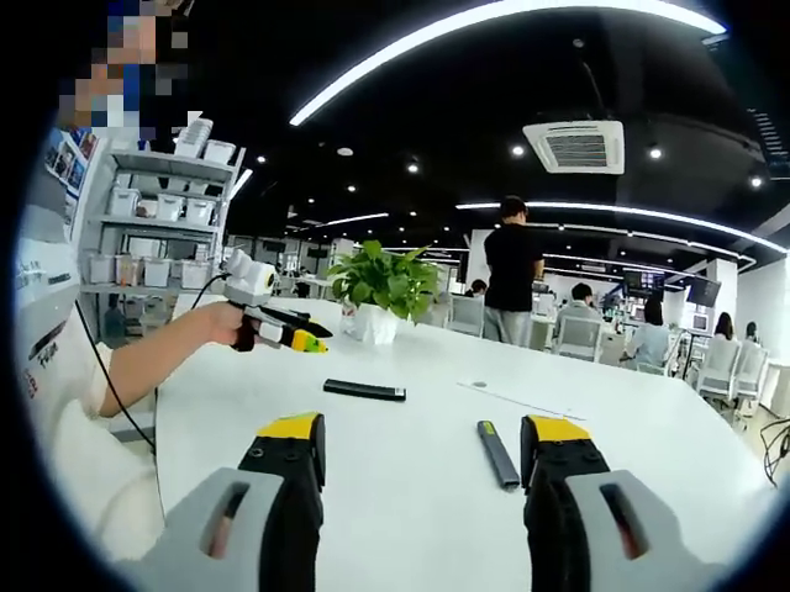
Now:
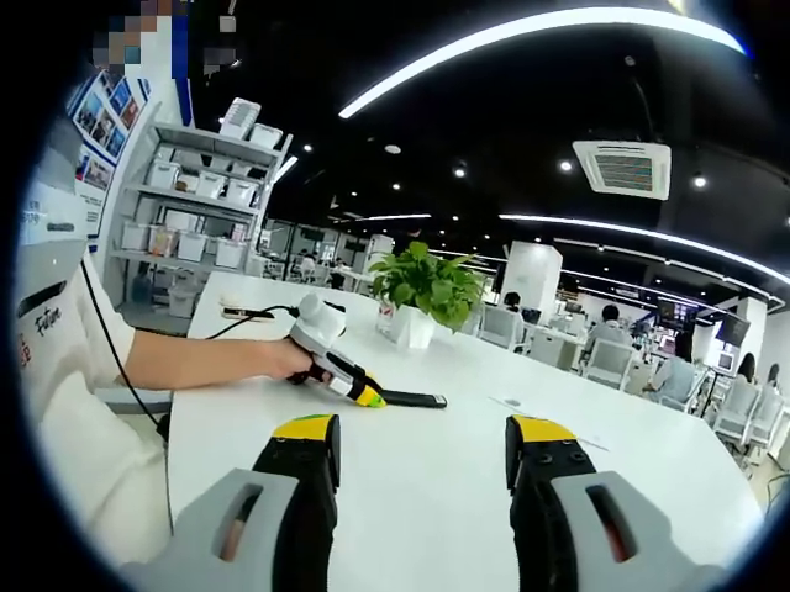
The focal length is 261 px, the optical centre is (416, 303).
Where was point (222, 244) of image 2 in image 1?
[186, 266]
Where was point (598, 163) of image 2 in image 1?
[549, 145]
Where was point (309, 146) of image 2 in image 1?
[262, 157]
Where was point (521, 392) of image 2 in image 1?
[491, 375]
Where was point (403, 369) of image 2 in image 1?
[373, 365]
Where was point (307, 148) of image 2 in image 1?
[261, 160]
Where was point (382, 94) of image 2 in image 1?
[330, 98]
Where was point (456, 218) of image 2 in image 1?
[413, 214]
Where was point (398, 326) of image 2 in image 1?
[361, 325]
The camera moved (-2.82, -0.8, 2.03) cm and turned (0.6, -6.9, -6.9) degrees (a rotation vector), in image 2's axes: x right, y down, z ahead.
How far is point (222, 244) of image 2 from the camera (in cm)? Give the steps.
In image 1: (186, 266)
Lens distortion: too large to triangulate
Depth ≈ 178.9 cm
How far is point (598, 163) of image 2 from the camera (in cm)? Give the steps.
In image 1: (549, 145)
Lens distortion: too large to triangulate
Depth ≈ 174.1 cm
